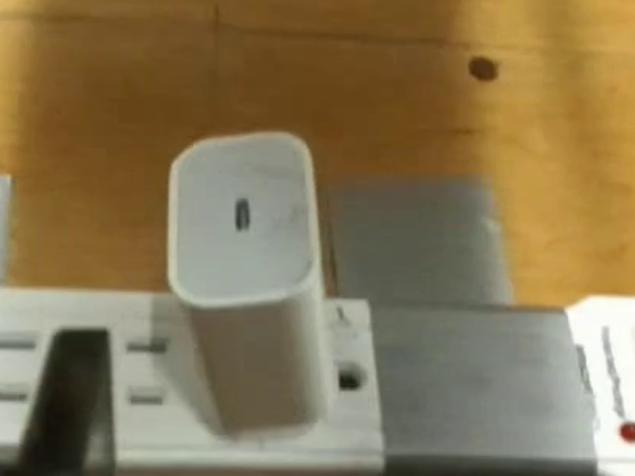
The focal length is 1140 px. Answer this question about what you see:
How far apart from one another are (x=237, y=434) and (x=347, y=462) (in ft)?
0.080

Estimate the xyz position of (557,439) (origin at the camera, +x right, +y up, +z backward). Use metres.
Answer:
(0.053, -0.045, -0.256)

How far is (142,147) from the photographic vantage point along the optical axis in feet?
1.043

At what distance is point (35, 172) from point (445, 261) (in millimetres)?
114

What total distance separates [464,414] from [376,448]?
22 millimetres

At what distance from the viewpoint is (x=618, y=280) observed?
319 mm

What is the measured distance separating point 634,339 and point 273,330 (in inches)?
4.16

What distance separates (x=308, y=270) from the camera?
0.206 metres

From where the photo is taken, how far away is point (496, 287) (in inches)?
12.24

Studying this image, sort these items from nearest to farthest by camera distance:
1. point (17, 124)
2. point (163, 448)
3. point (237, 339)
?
point (237, 339), point (163, 448), point (17, 124)

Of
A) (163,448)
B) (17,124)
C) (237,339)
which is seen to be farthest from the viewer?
(17,124)

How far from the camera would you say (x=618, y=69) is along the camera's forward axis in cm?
36.5

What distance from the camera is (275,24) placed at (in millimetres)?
353

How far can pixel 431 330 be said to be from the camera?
26.7cm

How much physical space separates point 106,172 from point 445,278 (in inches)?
3.78

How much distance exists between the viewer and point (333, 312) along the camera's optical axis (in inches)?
10.43

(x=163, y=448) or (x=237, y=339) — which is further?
(x=163, y=448)

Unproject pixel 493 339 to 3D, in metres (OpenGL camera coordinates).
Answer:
(0.041, -0.024, -0.268)

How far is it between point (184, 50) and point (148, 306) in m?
0.109

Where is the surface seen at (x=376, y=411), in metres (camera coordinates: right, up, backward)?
(0.013, -0.039, -0.253)

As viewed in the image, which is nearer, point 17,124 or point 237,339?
point 237,339

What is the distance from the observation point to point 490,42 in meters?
0.363
